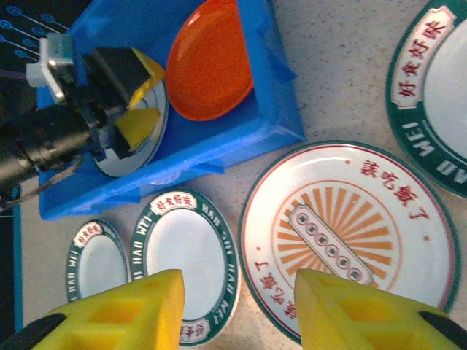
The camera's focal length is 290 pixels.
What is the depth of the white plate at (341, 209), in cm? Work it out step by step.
True size: about 17.4 cm
Edges: (242, 257), (445, 212)
Size in the image = sqrt((445 - 242)^2 + (257 - 212)^2) = 208 px
Depth = focal length * true size / size in the image = 290 * 17.4 / 208 = 24.3 cm
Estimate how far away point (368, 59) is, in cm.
25.0
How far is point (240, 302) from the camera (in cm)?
30.4
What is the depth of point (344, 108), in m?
0.259
